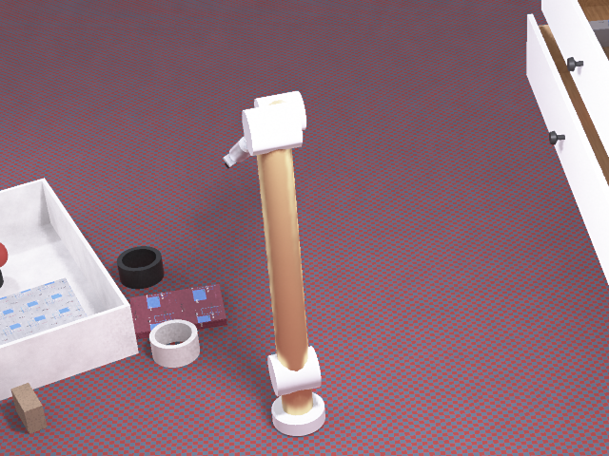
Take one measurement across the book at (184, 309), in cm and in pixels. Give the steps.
Real size ≈ 19.1 cm
Opposite edges: (132, 318), (222, 304)
Size in the image = √((222 - 132)² + (318 - 304)²) = 91 px
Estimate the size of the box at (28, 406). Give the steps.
Real size ≈ 9.6 cm
Opposite edges: (18, 386), (40, 429)
Size in the image = √((40 - 18)² + (429 - 386)²) = 48 px
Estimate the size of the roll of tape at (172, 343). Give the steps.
Real size ≈ 9.3 cm
Opposite edges: (151, 347), (198, 340)
Size in the image = √((198 - 151)² + (347 - 340)²) = 48 px
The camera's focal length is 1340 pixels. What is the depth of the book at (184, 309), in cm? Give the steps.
Depth = focal length · real size / size in the image = 1340 · 19.1 / 91 = 281.3 cm
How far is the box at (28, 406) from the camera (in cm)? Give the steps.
Depth = focal length · real size / size in the image = 1340 · 9.6 / 48 = 268.0 cm
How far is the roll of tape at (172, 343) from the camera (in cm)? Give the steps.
Depth = focal length · real size / size in the image = 1340 · 9.3 / 48 = 259.6 cm
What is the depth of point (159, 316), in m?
2.806
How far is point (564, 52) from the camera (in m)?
2.662
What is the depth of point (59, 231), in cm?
310.9
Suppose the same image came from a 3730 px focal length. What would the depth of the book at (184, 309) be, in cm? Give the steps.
Depth = focal length · real size / size in the image = 3730 · 19.1 / 91 = 782.9 cm
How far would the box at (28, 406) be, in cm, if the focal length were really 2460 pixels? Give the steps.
Depth = focal length · real size / size in the image = 2460 · 9.6 / 48 = 492.0 cm
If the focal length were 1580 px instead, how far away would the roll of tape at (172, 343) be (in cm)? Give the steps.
Depth = focal length · real size / size in the image = 1580 · 9.3 / 48 = 306.1 cm
